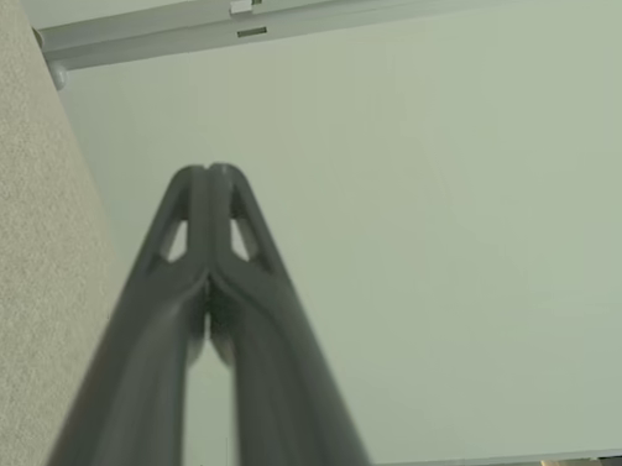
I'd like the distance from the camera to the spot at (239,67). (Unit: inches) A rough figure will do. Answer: 28
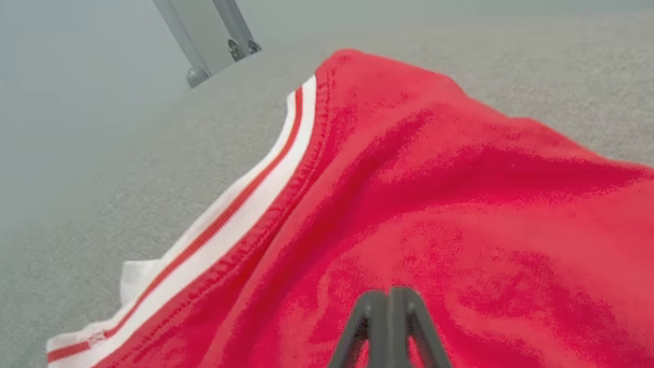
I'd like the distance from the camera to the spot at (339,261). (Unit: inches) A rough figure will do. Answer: 7
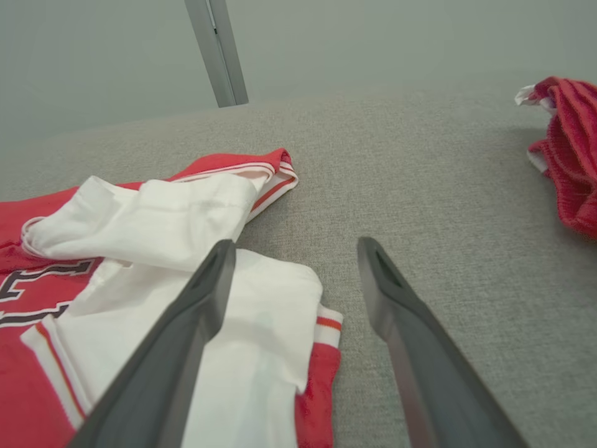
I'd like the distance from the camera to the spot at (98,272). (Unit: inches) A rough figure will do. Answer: 6
